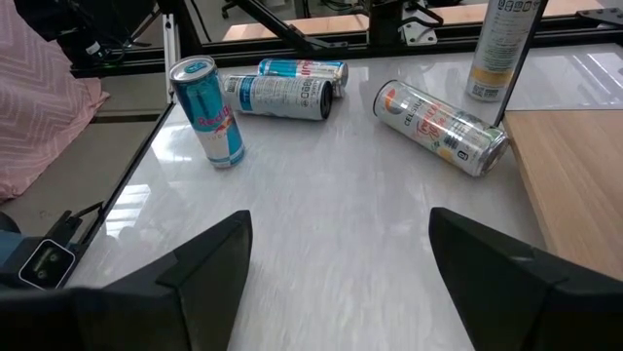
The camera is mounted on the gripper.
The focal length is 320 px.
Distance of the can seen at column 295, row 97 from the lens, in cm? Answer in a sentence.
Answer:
The can seen at column 295, row 97 is at a depth of 43cm.
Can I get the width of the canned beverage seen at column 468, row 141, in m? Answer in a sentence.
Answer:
To fit around the canned beverage seen at column 468, row 141, the fingers should spread 0.05m.
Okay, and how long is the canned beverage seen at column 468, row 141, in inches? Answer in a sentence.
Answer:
The longest measurement of the canned beverage seen at column 468, row 141 is around 6in.
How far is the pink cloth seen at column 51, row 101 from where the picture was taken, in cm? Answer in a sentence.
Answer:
From where the picture was taken, the pink cloth seen at column 51, row 101 is about 185cm away.
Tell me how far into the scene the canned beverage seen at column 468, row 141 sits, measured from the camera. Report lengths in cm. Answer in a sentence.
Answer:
From the lens, the canned beverage seen at column 468, row 141 is about 33cm away.
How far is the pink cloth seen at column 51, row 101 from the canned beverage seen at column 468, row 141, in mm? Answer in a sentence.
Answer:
The canned beverage seen at column 468, row 141 lies at a distance from the pink cloth seen at column 51, row 101 of about 2316mm.
